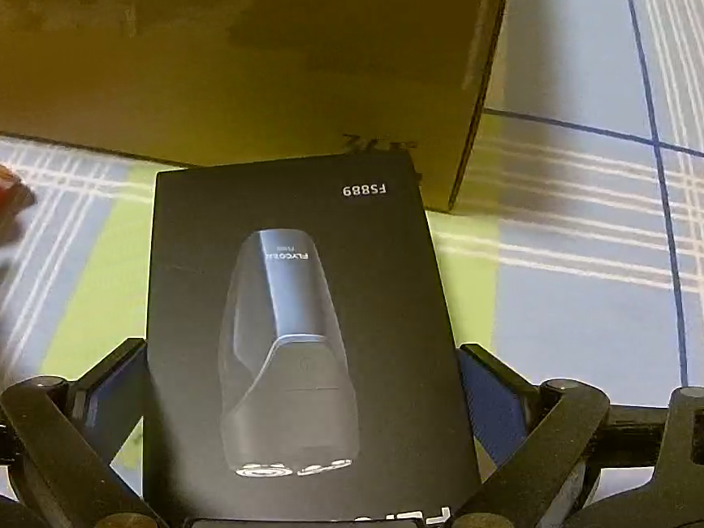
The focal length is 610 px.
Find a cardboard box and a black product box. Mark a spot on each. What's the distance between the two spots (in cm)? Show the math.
Cardboard box: at (172, 3), depth ≈ 16.6 cm
Black product box: at (307, 391), depth ≈ 12.5 cm
Offset across the image ≈ 10.5 cm
Depth offset = 16.6 - 12.5 = 4.1 cm
Distance = sqrt(offset across the image^2 + depth offset^2) = sqrt(10.5^2 + 4.1^2) = 11.3 cm
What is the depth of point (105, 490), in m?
0.065
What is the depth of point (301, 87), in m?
0.184
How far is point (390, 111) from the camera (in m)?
0.185
